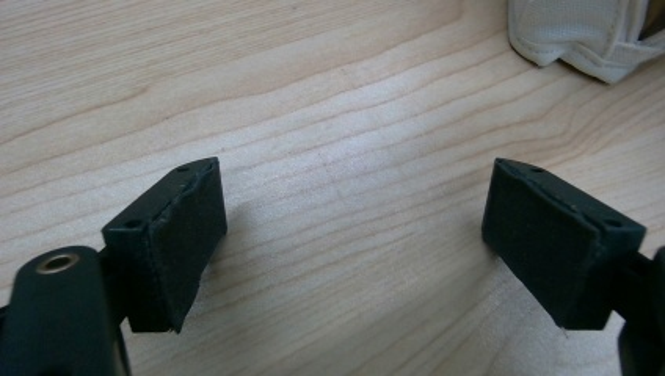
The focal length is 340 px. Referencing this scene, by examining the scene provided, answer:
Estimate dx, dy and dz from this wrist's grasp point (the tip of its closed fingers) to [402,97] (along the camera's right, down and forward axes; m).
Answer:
(0.015, -0.039, 0.009)

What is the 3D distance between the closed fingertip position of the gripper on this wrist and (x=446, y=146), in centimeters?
3.5

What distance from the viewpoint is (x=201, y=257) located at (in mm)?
78

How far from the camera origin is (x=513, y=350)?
89mm

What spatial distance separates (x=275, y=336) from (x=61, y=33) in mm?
141

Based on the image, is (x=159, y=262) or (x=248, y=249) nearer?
(x=159, y=262)

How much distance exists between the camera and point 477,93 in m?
0.123

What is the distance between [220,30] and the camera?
0.134 m

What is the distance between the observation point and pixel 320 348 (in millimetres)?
88

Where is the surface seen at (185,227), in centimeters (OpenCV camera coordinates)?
(-3.0, 0.9, 7.1)

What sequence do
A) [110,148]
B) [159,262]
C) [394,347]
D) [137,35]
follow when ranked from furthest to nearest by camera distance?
[137,35], [110,148], [394,347], [159,262]

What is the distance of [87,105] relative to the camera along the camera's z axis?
11.8 centimetres

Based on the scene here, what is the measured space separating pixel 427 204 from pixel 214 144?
0.235ft

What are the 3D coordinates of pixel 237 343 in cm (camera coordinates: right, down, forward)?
(-2.4, 4.1, 8.9)

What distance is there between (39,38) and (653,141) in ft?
0.746

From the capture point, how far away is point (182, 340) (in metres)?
0.089

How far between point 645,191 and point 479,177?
0.053m

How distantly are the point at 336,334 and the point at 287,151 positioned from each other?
0.058 m

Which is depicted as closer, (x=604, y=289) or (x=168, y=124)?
(x=604, y=289)

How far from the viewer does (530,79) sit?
0.414 feet

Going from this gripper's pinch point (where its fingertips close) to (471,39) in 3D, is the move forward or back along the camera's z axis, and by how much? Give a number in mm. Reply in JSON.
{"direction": "forward", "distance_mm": 21}

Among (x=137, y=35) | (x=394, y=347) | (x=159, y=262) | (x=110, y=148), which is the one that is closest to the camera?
(x=159, y=262)

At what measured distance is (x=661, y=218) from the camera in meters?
0.104

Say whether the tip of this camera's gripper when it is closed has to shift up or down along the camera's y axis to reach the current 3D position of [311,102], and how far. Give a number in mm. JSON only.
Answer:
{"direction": "up", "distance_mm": 37}

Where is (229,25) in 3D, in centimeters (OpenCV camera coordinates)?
(-4.0, -6.5, 13.5)

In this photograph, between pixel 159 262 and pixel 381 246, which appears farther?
pixel 381 246

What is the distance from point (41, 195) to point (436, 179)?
12.4 centimetres
